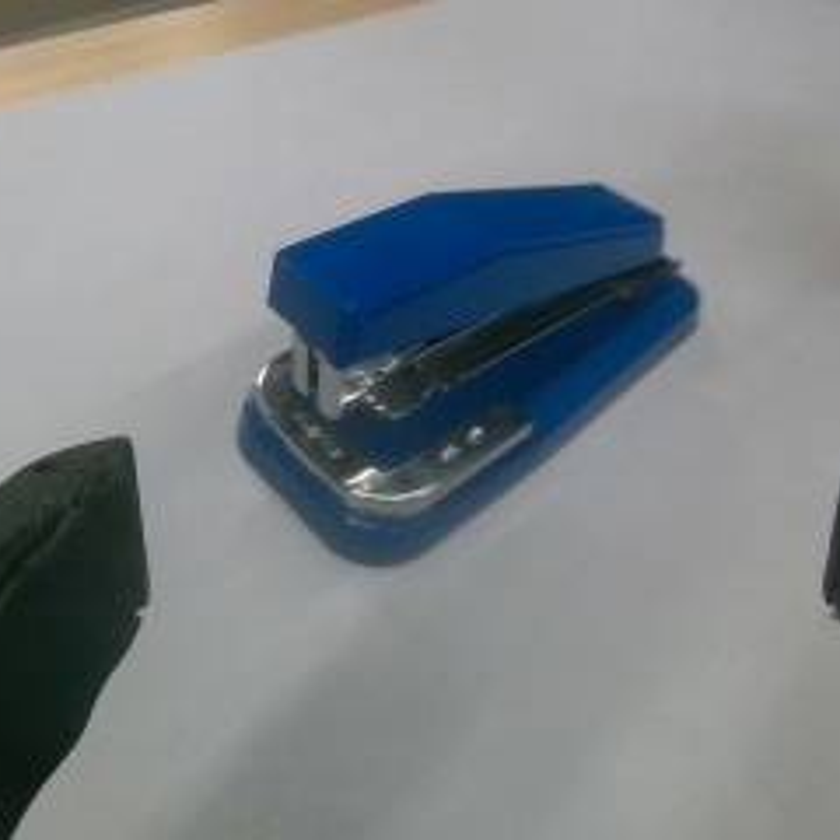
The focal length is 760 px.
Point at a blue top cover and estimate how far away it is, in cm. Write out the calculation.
Position in the image: (439, 264)
Edges: (441, 194), (485, 319)
Apparent span = √((485 − 441)² + (319 − 194)²) = 133 px
Actual span ≈ 2.7 cm
Depth = focal length × actual span / apparent span = 760 × 2.7 / 133 = 15.4 cm
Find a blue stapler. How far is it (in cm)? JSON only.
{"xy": [481, 306], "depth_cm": 15.5}
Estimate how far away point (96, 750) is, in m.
0.134
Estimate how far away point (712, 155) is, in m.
0.295
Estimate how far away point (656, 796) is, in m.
0.136
